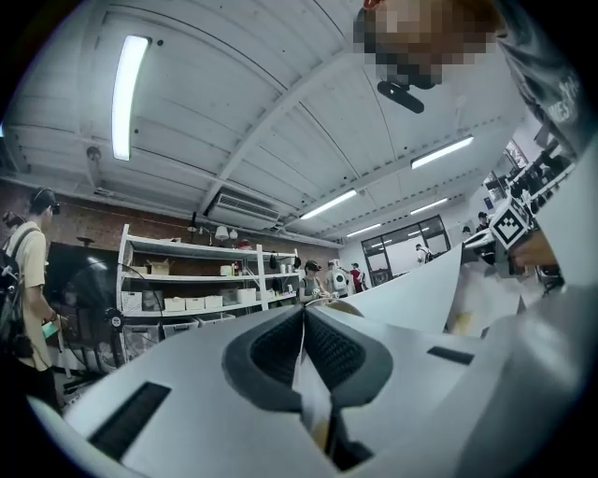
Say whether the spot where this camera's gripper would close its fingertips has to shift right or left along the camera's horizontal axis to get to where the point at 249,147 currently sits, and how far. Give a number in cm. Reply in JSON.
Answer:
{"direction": "left", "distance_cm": 58.7}

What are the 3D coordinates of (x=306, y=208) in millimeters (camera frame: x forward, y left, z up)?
(3179, -96, 678)

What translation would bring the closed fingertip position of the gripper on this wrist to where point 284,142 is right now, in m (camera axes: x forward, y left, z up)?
(1.461, 0.226, 1.265)

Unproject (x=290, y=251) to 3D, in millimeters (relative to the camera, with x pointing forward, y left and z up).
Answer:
(4042, 338, -389)

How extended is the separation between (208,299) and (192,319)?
0.330m

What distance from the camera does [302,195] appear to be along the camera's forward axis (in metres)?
2.758

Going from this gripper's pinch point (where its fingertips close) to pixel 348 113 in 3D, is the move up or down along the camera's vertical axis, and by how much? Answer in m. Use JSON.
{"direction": "up", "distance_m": 1.495}

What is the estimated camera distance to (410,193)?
3.208m

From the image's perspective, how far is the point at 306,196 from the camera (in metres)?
2.822

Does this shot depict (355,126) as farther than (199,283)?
No

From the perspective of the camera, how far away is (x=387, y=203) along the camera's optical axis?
3.666m

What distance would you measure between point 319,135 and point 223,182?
1.401 meters

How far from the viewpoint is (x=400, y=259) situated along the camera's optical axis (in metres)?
4.966

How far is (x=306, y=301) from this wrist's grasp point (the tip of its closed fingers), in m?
1.981

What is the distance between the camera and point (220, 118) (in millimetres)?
1086

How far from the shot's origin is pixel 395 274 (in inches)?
197.11

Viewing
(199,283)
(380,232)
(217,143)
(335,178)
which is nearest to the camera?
(217,143)

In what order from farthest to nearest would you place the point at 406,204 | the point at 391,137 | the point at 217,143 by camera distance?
the point at 406,204, the point at 391,137, the point at 217,143

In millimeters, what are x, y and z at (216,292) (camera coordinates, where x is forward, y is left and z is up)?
(2130, 1476, -945)

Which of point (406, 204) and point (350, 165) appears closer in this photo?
point (350, 165)

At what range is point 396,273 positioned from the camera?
499.0 cm

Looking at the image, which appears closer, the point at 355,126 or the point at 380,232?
the point at 355,126

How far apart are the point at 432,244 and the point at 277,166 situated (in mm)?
5935

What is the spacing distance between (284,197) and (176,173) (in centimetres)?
191.3

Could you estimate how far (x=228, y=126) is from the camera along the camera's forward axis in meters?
1.200

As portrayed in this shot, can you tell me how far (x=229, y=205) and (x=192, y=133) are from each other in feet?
3.961

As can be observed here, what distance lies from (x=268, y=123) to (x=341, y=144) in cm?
106.5
